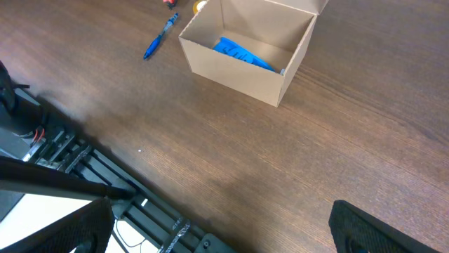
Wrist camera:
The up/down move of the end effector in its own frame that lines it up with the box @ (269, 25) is 6.5 cm up.
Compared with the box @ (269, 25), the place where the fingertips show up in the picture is lower.
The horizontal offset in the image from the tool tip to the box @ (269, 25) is 8.8 cm right.
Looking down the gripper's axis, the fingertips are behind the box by 41.5 cm.
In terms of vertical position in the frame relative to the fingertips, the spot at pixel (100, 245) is further down.
